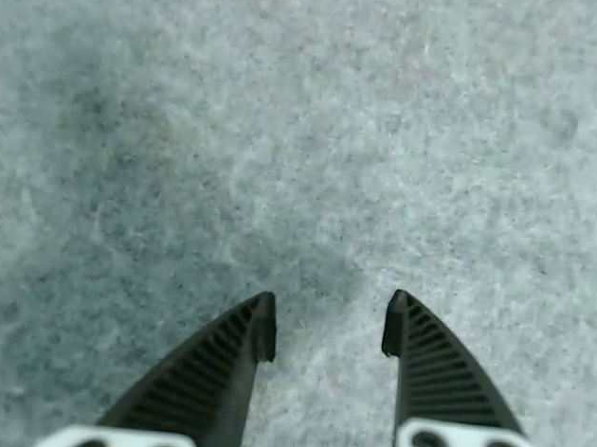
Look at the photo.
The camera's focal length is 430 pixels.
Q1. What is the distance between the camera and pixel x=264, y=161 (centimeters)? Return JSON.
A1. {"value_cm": 15.9}

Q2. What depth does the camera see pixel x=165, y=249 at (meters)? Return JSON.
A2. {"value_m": 0.145}

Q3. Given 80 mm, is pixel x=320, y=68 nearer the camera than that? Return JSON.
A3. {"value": false}

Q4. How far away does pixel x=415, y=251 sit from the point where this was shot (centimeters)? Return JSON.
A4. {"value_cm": 15.4}

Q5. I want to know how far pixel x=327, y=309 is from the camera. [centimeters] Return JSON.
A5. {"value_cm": 14.4}

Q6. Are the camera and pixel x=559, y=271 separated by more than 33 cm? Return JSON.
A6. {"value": false}

